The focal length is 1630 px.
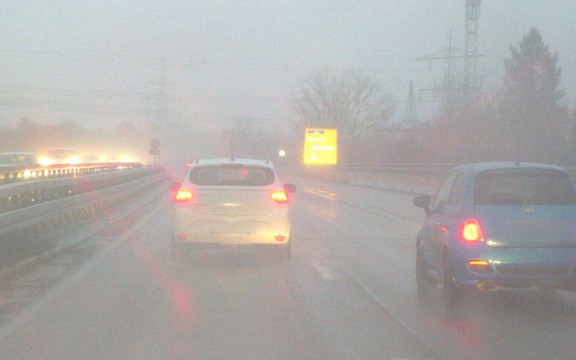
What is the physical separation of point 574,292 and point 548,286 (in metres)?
0.25

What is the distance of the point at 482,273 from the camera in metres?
15.3

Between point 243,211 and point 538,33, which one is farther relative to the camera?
point 243,211

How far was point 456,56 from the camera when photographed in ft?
50.4

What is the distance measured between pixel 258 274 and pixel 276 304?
50 cm

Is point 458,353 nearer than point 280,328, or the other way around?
point 458,353

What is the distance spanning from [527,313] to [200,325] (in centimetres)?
758

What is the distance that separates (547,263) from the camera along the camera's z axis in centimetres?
1540

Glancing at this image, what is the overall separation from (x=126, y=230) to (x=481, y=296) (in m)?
7.56

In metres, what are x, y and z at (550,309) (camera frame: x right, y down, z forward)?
(2.46, 1.20, 15.33)

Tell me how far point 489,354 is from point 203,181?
7543 mm

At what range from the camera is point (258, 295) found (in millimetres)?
21907

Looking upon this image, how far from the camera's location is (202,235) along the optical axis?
22.0 metres

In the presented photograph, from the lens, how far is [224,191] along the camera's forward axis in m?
22.0

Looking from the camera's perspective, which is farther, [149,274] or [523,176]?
[149,274]

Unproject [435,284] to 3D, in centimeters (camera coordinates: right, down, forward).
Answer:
(139, 98, 1543)

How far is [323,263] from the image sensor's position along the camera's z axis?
22.0 meters

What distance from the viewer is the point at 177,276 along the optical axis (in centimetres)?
2201

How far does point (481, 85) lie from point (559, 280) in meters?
1.97

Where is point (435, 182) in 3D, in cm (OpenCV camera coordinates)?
(140, 2, 1543)

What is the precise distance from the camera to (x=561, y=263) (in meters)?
15.3
